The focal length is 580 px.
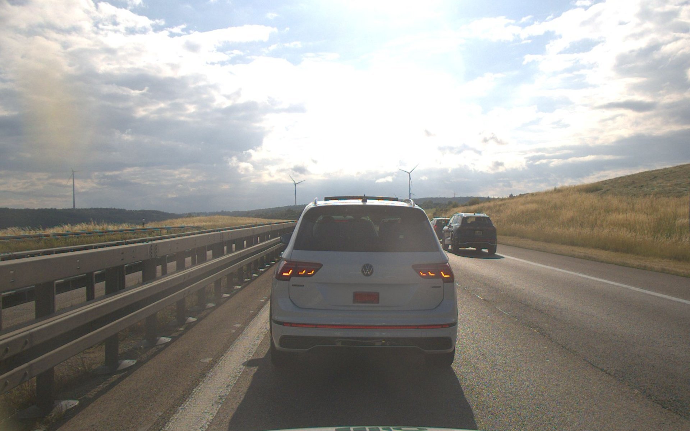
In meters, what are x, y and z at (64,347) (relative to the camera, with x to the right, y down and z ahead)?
(-2.06, 0.93, 4.17)

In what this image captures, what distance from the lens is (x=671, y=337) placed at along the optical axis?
7501 millimetres

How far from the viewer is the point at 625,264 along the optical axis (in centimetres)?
1945

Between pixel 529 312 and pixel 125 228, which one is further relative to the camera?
pixel 125 228

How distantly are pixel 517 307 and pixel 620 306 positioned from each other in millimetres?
1971

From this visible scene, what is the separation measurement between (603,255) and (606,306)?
14.4 meters

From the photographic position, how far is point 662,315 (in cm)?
903

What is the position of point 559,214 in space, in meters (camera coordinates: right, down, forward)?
(18.25, 0.25, 50.62)

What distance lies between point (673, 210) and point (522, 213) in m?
23.5

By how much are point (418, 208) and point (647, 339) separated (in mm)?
3950

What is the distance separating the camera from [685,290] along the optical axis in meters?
12.6

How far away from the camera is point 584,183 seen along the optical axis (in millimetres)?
77611

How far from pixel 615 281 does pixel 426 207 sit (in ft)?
34.3

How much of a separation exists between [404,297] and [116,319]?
258 cm

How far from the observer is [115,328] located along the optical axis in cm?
513

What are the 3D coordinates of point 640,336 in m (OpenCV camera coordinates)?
(3.70, 1.52, 7.41)

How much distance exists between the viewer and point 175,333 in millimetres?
8063

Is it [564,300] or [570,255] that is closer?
[564,300]

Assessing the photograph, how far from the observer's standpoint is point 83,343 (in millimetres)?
4450

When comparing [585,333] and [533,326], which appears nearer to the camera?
[585,333]

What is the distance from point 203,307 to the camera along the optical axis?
32.9 feet

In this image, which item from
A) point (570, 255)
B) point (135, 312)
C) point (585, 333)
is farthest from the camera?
point (570, 255)

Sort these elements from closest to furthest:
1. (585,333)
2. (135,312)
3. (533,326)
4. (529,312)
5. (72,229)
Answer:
(135,312)
(585,333)
(533,326)
(529,312)
(72,229)
